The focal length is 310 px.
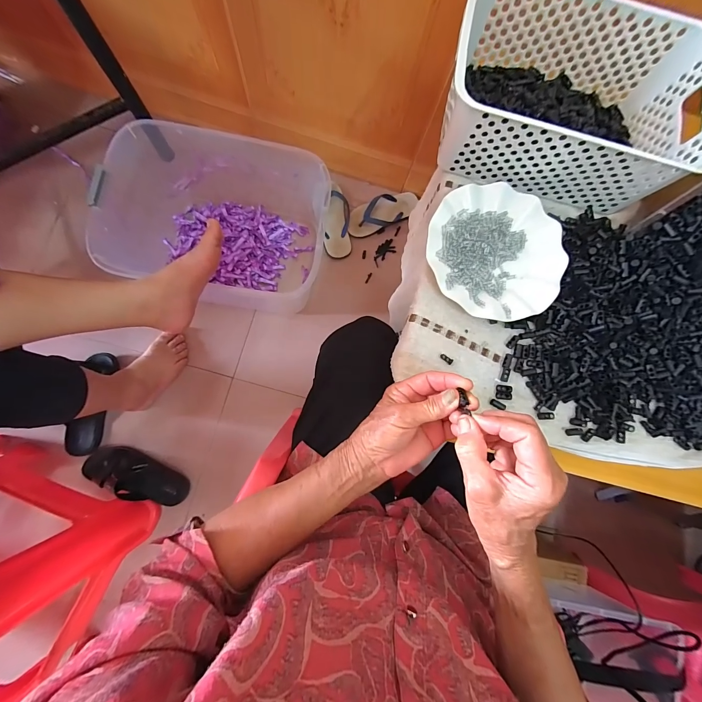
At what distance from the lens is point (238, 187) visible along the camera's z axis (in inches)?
37.04

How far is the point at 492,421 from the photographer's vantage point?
0.879ft

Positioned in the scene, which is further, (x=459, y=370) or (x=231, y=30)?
(x=231, y=30)

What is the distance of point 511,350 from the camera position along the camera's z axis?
16.02 inches

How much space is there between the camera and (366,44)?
592 millimetres

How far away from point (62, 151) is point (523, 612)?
133.7 centimetres

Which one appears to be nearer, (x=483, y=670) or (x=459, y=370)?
(x=483, y=670)

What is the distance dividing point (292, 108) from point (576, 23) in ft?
1.97

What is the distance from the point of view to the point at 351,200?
3.048 feet

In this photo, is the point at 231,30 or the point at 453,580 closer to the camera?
the point at 453,580

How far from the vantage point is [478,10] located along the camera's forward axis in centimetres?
39.9

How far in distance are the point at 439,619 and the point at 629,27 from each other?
27.49 inches

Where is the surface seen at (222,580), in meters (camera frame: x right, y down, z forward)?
(-0.117, 0.208, 0.284)

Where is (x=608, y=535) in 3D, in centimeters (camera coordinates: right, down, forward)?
(70.3, 50.4, 85.2)

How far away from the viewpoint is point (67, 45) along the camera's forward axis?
781mm

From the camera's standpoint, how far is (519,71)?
0.44m

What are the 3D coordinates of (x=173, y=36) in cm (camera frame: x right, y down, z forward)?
(-39.3, -69.7, 69.1)

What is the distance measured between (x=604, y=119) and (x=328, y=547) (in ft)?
2.24

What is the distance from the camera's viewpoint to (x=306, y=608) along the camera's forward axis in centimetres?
23.9

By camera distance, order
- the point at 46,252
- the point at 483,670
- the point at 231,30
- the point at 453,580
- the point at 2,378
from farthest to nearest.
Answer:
the point at 46,252 > the point at 231,30 > the point at 2,378 > the point at 453,580 > the point at 483,670

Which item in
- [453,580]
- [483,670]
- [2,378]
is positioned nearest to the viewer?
[483,670]

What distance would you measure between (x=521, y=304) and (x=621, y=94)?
14.09 inches

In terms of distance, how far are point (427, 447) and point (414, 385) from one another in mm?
66
